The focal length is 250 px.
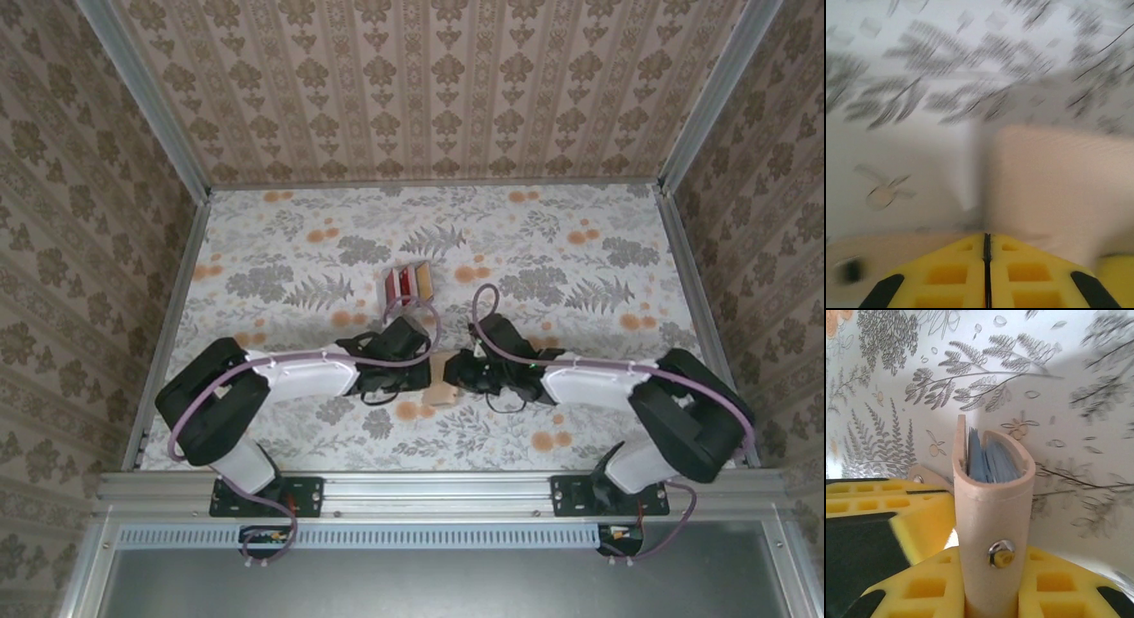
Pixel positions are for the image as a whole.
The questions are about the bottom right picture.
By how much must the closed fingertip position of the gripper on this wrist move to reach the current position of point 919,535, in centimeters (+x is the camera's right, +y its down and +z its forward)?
(-2.8, -0.6, 0.9)

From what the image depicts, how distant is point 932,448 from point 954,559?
0.091 metres

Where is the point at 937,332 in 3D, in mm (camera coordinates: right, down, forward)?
(-24, -73, 139)

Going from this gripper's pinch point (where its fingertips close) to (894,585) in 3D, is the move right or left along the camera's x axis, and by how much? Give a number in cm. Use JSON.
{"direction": "left", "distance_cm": 2.6}

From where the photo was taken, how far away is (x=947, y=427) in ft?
0.478

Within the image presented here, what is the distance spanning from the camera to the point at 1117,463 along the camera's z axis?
0.087 metres

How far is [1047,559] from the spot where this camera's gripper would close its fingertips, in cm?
2.4

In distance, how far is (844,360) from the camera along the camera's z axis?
0.228 metres

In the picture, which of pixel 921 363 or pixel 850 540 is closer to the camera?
pixel 850 540

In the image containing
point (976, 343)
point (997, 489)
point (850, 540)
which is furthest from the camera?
point (976, 343)

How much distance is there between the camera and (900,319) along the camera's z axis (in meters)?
0.162

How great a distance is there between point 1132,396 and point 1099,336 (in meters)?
0.024

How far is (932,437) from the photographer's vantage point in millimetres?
157

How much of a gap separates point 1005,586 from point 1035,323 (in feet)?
0.316

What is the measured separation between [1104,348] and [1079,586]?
76 mm

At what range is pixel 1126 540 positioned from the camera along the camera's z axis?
88mm

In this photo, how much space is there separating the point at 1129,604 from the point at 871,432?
0.686ft

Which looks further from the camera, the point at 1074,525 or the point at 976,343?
the point at 976,343

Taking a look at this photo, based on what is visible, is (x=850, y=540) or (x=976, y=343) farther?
(x=976, y=343)

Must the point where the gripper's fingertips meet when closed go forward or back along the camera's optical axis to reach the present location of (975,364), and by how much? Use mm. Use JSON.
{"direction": "forward", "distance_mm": 31}

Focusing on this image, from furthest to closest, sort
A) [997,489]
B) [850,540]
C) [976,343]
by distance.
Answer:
1. [976,343]
2. [850,540]
3. [997,489]

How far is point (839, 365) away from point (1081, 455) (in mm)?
241

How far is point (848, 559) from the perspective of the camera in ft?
0.295

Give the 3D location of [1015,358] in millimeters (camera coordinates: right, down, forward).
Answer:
(15, -46, 108)

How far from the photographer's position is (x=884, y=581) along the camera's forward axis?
0.220 ft

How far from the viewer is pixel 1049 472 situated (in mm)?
105

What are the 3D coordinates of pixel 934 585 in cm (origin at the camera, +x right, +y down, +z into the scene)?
(-1.3, 3.4, 7.0)
